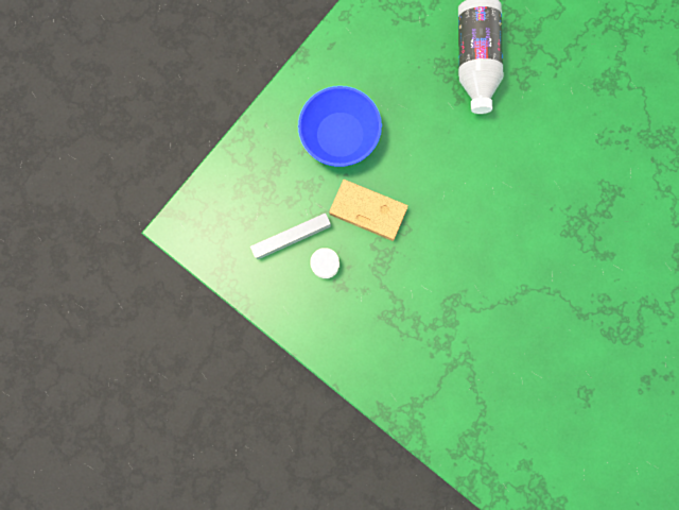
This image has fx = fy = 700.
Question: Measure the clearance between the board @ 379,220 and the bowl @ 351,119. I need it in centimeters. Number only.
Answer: 2.0

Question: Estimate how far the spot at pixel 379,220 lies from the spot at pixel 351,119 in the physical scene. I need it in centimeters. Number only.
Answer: 16.6

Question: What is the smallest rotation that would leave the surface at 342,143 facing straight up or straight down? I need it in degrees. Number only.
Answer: 0

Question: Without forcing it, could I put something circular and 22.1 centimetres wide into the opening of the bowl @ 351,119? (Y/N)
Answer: N

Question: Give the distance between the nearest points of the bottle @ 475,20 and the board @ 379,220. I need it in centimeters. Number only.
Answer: 17.1

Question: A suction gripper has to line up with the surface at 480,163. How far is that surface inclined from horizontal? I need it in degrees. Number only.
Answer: 0

